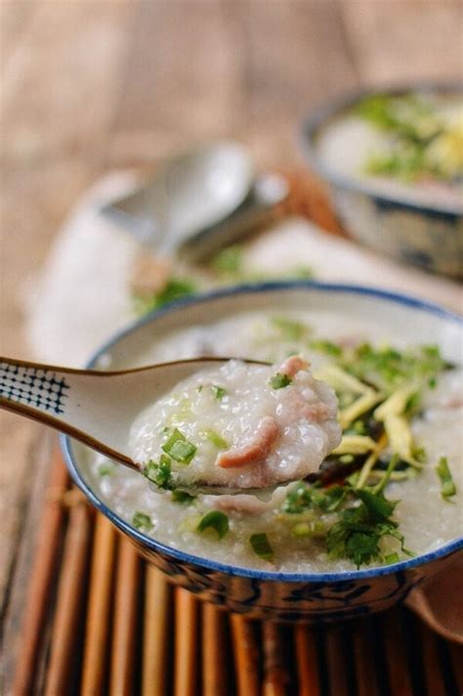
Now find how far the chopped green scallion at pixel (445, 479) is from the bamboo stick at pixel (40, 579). 14.4 cm
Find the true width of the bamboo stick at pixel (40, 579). 0.8 cm
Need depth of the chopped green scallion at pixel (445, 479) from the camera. 37.9 cm
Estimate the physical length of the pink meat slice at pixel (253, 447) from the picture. 2.0 cm
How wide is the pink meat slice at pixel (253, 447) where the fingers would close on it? 0.6 cm
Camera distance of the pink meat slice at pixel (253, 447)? 34.5 cm
